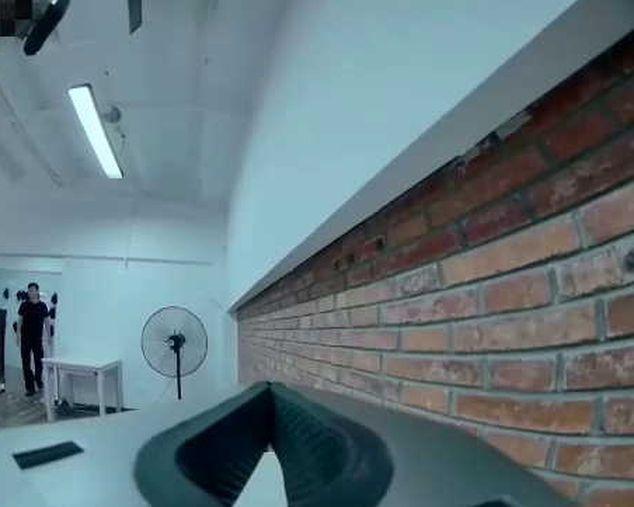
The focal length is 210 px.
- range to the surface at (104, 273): 72 in
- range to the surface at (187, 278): 93 in
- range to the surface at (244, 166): 68 in
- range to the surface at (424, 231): 17 in
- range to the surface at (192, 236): 101 in
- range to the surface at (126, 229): 84 in
